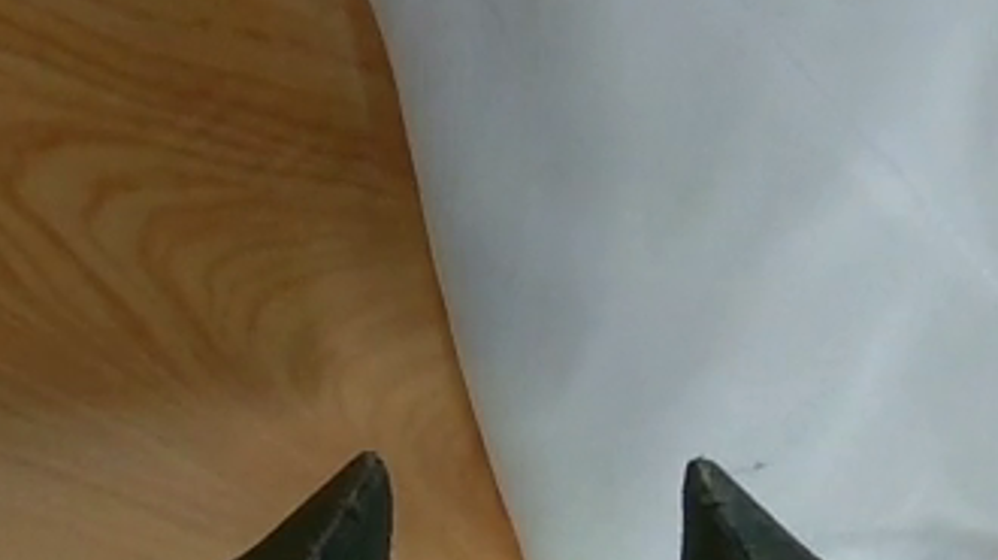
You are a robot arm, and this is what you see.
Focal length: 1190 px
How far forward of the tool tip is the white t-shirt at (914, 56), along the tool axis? 68 millimetres
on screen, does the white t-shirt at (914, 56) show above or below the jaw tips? above
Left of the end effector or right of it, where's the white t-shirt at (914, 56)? right
